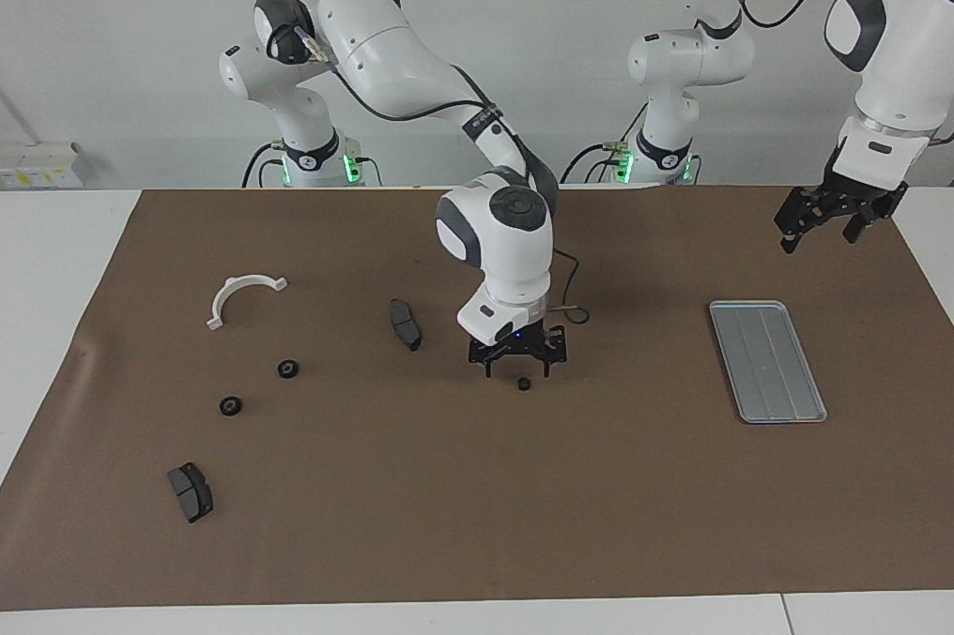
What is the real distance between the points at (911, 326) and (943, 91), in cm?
66.0
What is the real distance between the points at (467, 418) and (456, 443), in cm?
4.5
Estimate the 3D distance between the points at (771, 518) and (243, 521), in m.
0.772
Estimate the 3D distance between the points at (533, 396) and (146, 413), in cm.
62.8
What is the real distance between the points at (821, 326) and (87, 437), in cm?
125.2
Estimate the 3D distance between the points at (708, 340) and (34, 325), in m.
1.196
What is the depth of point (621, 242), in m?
1.167
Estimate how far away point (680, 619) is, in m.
0.773
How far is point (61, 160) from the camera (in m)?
1.845
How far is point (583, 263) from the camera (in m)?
1.135
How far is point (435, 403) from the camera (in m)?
0.949
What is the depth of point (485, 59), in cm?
168.5
